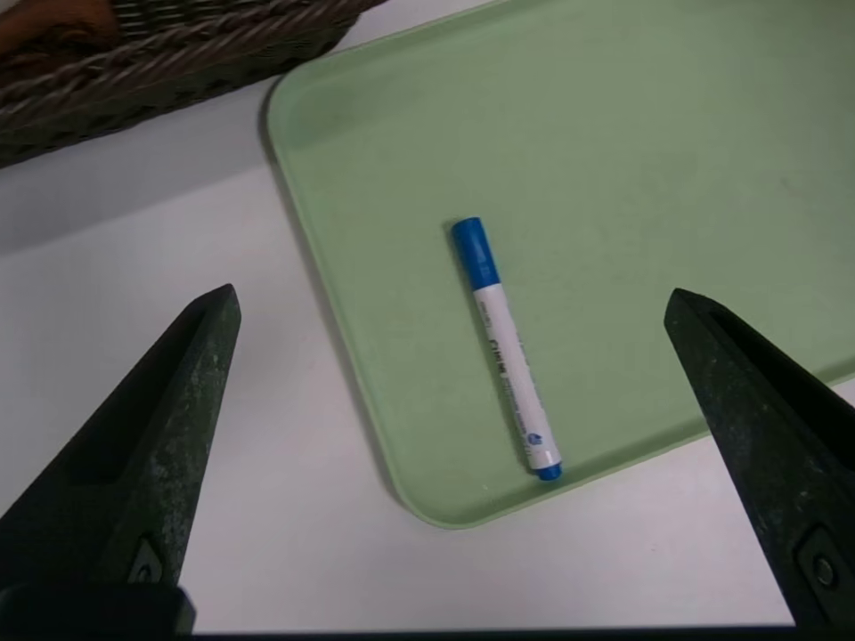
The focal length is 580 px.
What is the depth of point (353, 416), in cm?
31.5
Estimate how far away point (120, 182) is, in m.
0.325
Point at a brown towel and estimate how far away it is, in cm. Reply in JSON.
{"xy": [34, 28], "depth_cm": 26.1}
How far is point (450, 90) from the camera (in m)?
0.332
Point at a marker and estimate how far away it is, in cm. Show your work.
Position in the image: (506, 348)
Opposite edges: (463, 220), (550, 481)
Apparent span = √((550 − 463)² + (481 − 220)²) = 275 px
Real span ≈ 14.5 cm
Distance from the camera = focal length × real span / apparent span = 580 × 14.5 / 275 = 30.6 cm
